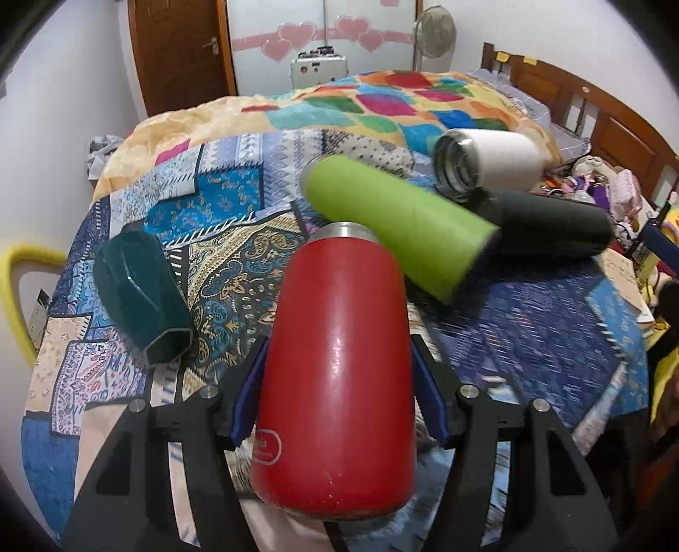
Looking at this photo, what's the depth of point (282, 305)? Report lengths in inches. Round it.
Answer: around 4 inches
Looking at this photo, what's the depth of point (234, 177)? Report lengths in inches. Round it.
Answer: around 15 inches
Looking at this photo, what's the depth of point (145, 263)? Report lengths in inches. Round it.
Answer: around 6 inches
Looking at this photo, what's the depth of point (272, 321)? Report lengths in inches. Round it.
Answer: around 7 inches
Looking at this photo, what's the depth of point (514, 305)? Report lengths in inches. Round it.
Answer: around 7 inches
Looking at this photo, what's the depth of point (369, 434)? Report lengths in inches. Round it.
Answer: around 3 inches
